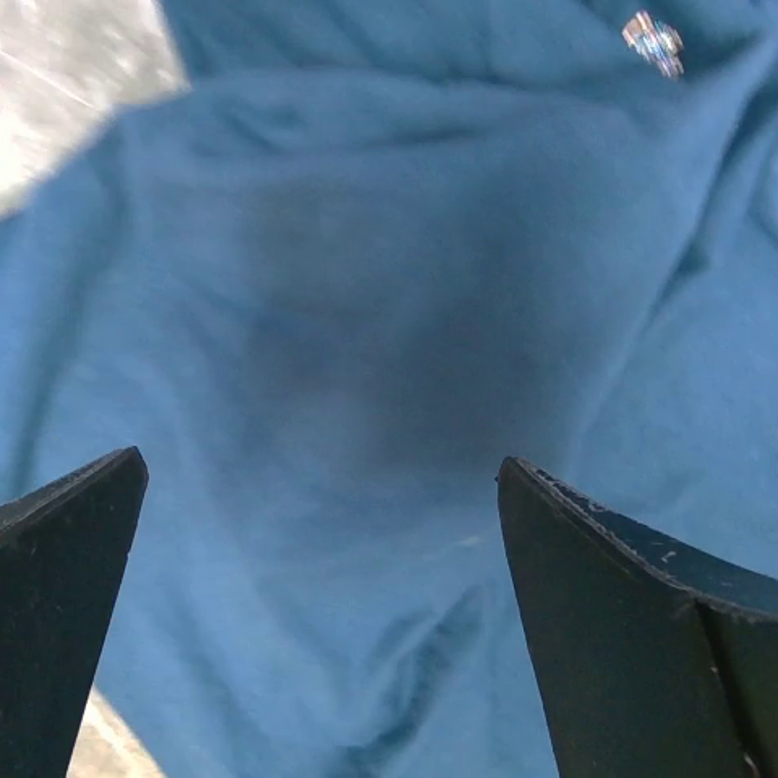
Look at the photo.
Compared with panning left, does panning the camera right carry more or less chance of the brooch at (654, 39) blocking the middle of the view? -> more
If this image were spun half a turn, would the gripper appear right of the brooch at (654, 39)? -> yes
